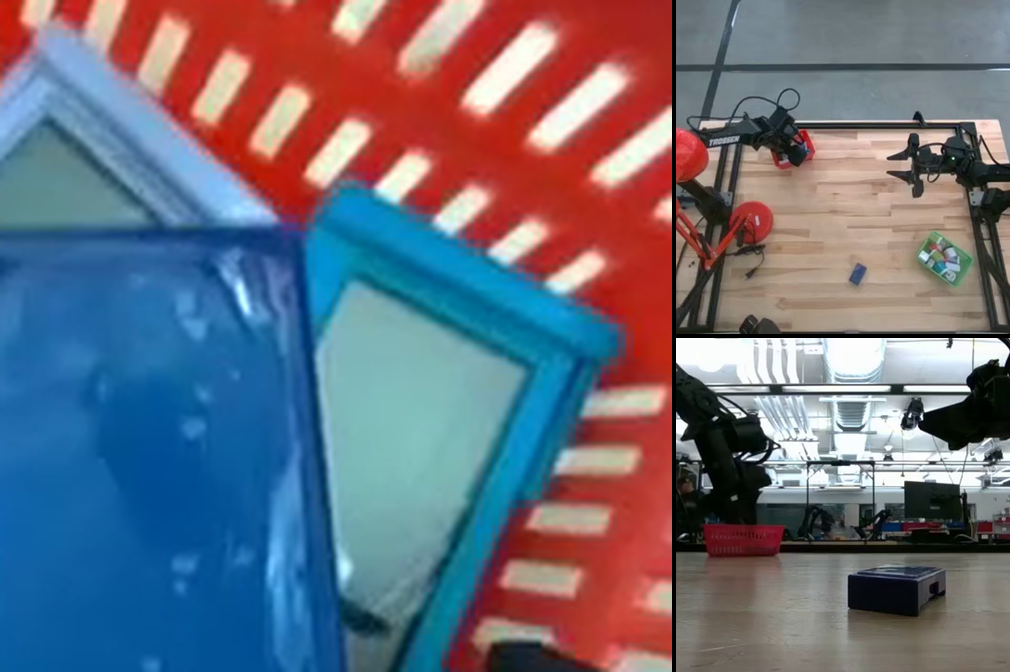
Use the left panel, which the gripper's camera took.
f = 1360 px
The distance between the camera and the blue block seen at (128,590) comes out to 101 mm.
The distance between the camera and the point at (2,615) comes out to 98 mm.
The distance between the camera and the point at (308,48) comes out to 135 mm.
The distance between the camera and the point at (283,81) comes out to 140 mm.
